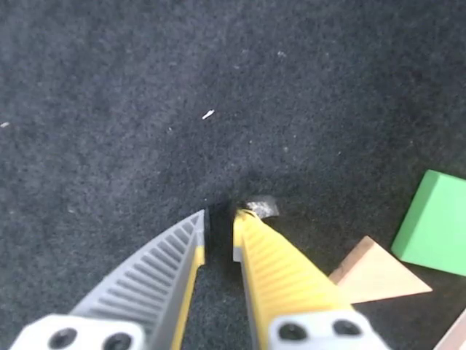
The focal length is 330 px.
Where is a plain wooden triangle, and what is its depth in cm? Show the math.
Location: (375, 273)
Edge pixels: (365, 301), (398, 261)
Apparent span = sqrt((398 - 365)^2 + (301 - 261)^2) = 52 px
Actual span ≈ 2.1 cm
Depth = focal length * actual span / apparent span = 330 * 2.1 / 52 = 13.3 cm
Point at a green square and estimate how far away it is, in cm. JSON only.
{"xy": [434, 222], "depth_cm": 12.2}
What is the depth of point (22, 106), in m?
0.11
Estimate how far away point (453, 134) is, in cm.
12.1
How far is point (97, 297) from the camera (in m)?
0.08
